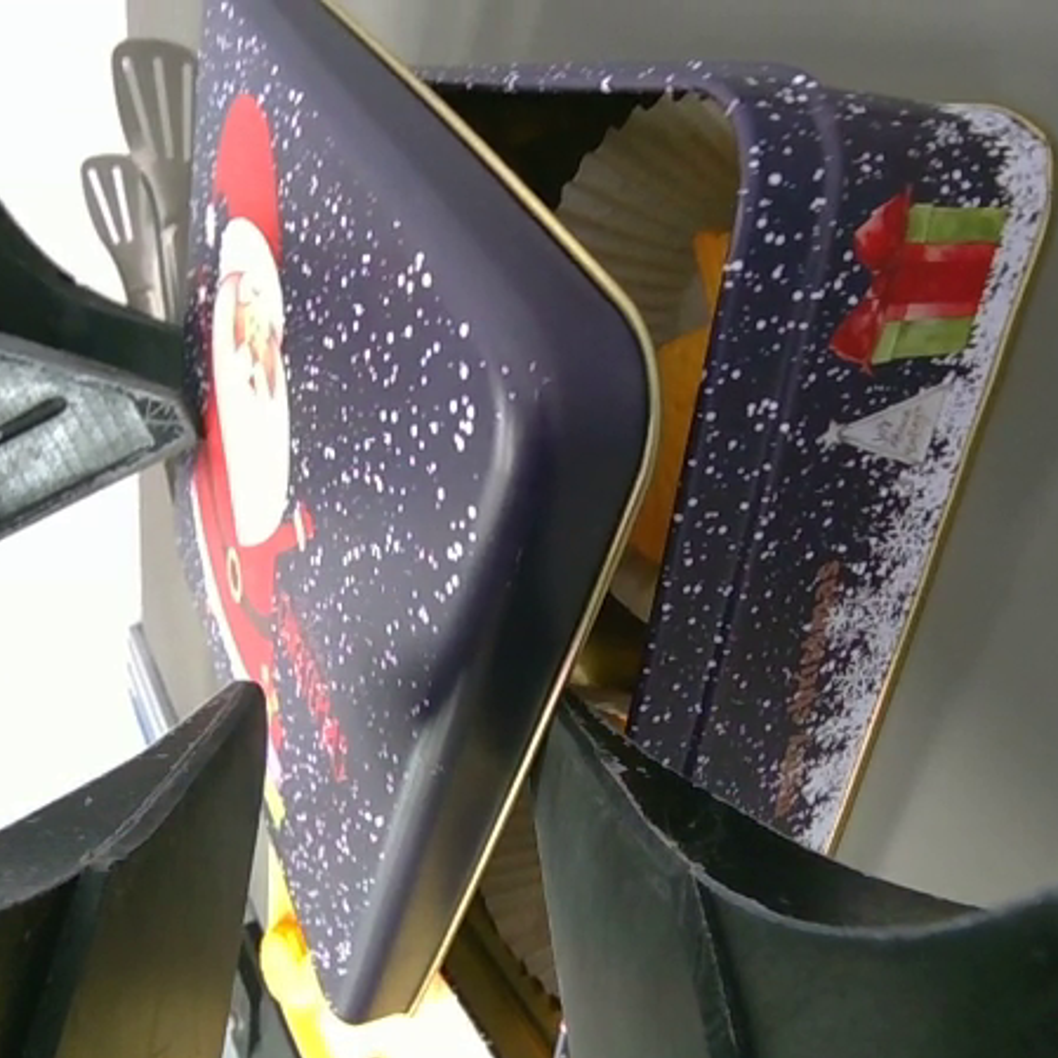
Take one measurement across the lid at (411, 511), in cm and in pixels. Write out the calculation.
Actual span ≈ 15.6 cm
Edge pixels: (385, 1013), (434, 100)
Span in pixels = √((434 - 385)² + (1013 - 100)²) = 914 px
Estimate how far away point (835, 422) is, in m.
0.127
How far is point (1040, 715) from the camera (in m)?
0.126
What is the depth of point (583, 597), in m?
0.112
